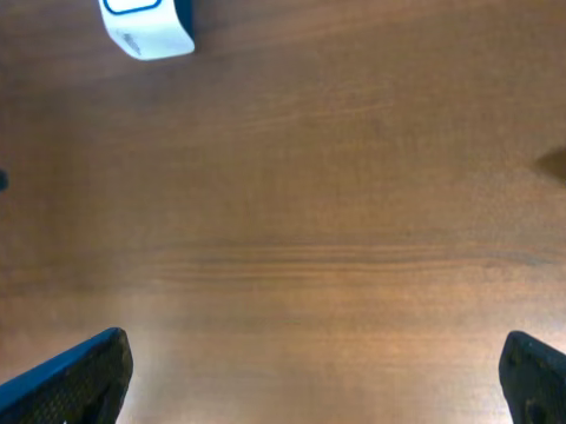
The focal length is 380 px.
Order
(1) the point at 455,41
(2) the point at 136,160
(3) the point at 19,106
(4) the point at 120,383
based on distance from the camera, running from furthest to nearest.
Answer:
(3) the point at 19,106 > (2) the point at 136,160 > (1) the point at 455,41 > (4) the point at 120,383

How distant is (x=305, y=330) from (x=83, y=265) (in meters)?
0.30

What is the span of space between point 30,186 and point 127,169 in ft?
0.50

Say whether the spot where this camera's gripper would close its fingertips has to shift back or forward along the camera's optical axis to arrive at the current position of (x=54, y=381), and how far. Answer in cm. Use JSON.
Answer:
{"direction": "back", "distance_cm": 2.3}

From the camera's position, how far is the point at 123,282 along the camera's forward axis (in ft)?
1.61

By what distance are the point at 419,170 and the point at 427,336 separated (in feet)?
0.57

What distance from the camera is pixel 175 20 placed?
0.43 meters

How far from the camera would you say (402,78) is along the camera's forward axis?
1.339 ft

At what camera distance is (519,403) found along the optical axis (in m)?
0.08

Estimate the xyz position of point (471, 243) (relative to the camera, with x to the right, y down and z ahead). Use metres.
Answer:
(0.193, 0.032, 0.377)

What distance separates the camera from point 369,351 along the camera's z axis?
400 mm

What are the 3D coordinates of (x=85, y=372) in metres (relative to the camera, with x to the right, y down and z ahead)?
(-0.040, 0.033, 0.080)

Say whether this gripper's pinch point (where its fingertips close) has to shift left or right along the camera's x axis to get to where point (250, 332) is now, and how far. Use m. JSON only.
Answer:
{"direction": "left", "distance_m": 0.043}

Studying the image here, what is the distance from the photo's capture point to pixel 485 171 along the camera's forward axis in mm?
377

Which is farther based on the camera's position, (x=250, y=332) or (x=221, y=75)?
(x=221, y=75)

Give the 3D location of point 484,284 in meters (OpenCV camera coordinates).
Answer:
(0.204, 0.074, 0.371)

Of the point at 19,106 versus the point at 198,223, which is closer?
the point at 198,223

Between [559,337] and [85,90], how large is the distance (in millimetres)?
629

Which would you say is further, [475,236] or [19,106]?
[19,106]

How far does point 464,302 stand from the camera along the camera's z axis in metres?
0.38

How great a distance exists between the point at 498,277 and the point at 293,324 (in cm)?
22.1

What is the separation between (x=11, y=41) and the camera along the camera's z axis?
0.57 metres

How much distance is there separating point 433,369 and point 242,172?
0.30m

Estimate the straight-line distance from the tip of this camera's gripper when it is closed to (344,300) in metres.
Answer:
0.33

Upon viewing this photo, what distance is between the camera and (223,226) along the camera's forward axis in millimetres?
458

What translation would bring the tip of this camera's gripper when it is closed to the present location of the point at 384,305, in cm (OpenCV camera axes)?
(10.1, 6.5, 30.4)

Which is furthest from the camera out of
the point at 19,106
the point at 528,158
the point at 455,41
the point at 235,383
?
the point at 19,106
